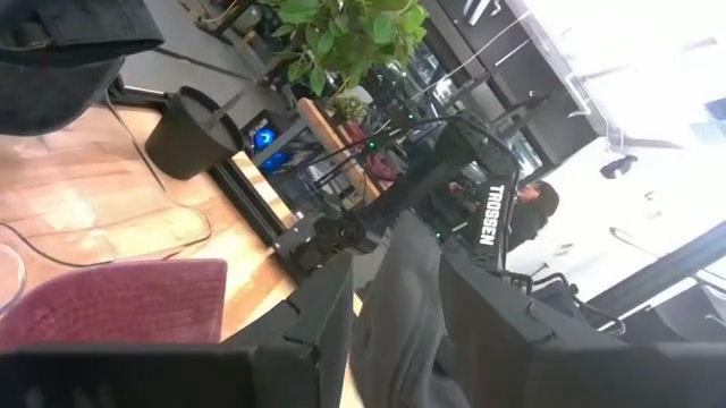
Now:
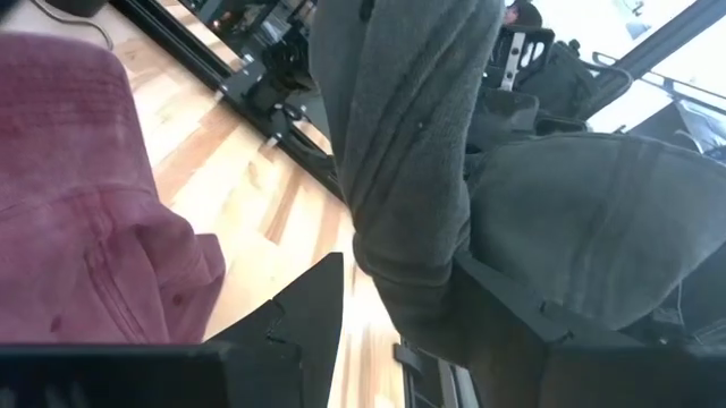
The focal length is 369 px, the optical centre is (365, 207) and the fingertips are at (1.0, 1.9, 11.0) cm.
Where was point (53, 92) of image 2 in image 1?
[182, 303]
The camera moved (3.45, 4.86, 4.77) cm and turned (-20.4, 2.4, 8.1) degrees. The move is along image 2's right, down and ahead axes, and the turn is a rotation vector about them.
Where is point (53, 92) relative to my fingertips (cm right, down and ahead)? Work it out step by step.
Match in image 1: (182, 303)
Lens distortion: small
Without the rotation = (182, 303) rotated by (20.4, -2.4, -8.1) degrees = (176, 196)
Disparity in x = 176 - 53 = 123 px
Pixels from centre = 176 - 365 = -189 px
Depth = (focal length × move right - pixels from centre × move ahead) / disparity = (369 × 3.45 - (-189) × 4.77) / 123 = (1273.05 - (-901.53)) / 123 = 2174.58 / 123 = 17.7 cm
Right of the camera ≈ -15.2 cm
Down from the camera ≈ -5.6 cm
From the fingertips = (right, down, depth) - fingertips = (-15.2, -5.6, 17.7) - (1.0, 1.9, 11.0) = (-16.2, -7.5, 6.7) cm
Would closing now pinch that exact spot? no
